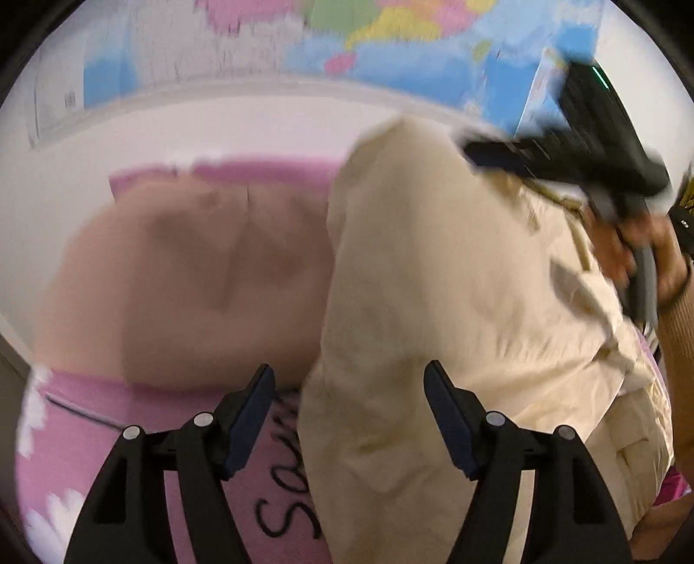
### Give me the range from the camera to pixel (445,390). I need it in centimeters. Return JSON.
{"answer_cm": 9.1}

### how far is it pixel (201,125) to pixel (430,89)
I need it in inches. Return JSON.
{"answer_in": 11.7}

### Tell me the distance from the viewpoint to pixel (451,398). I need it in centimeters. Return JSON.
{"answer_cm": 8.6}

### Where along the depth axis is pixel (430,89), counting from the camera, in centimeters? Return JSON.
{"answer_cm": 25.0}

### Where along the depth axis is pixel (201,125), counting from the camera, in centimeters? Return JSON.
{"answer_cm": 25.1}

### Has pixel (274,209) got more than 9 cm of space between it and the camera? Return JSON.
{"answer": true}

